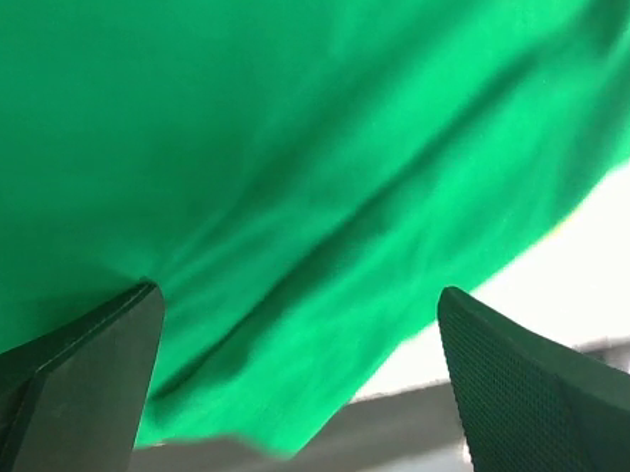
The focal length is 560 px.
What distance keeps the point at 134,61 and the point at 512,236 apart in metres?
0.16

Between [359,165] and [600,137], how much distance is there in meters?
0.10

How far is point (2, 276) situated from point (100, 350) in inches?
1.23

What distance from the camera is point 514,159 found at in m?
0.18

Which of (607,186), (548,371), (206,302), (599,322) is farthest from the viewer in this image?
(599,322)

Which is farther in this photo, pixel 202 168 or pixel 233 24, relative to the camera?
pixel 202 168

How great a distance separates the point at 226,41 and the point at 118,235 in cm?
5.0

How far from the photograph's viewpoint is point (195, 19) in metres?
0.10

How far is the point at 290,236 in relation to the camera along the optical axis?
5.90 inches

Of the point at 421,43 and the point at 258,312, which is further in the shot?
the point at 258,312

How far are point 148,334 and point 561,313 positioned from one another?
260 millimetres

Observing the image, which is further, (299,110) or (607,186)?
(607,186)

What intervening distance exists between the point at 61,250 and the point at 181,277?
0.03m

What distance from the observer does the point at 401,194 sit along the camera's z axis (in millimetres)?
159

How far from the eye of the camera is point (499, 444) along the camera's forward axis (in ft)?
0.33

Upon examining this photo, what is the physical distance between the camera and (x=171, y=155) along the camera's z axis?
11.6cm

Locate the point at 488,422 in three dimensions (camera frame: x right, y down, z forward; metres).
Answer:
(0.033, 0.036, 0.107)

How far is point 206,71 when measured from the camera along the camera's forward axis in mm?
105

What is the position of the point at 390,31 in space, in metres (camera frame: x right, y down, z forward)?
(0.016, -0.044, 0.119)

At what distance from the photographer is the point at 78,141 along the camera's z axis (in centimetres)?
10.3

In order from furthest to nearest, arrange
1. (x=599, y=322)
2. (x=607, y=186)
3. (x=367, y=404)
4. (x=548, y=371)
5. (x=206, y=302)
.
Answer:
(x=599, y=322)
(x=367, y=404)
(x=607, y=186)
(x=206, y=302)
(x=548, y=371)

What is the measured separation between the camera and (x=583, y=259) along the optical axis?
0.28 metres

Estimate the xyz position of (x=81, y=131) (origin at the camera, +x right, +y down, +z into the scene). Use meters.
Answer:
(-0.044, -0.020, 0.102)
